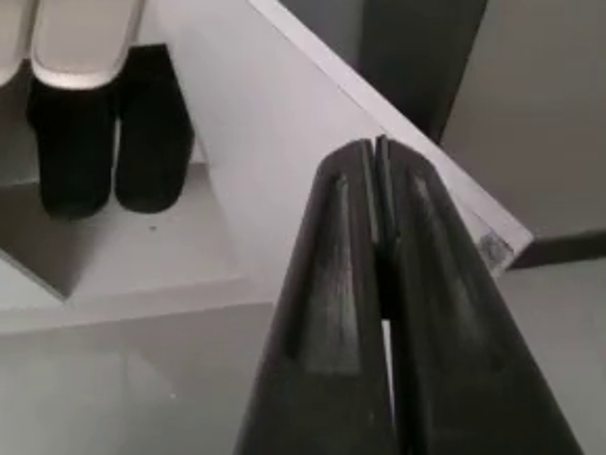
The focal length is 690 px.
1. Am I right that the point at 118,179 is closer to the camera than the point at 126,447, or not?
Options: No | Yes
Yes
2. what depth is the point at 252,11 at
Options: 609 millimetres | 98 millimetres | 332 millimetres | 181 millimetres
332 millimetres
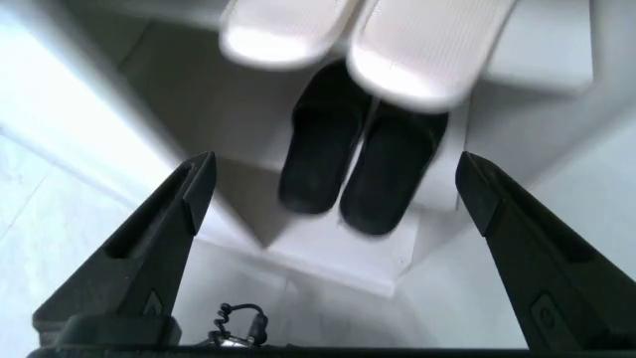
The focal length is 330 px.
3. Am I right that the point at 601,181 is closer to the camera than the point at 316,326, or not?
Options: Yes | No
Yes
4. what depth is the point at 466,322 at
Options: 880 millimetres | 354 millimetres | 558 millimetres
354 millimetres
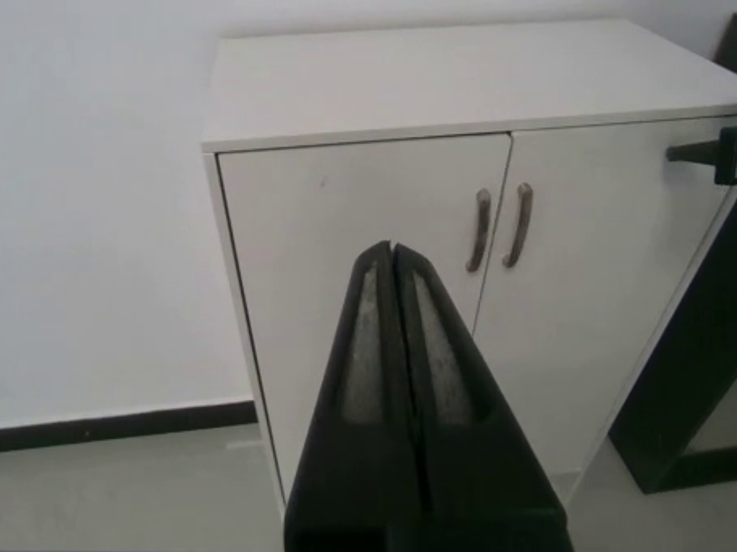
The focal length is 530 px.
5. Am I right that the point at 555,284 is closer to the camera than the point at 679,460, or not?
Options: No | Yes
Yes
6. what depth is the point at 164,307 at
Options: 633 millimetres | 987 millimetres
987 millimetres
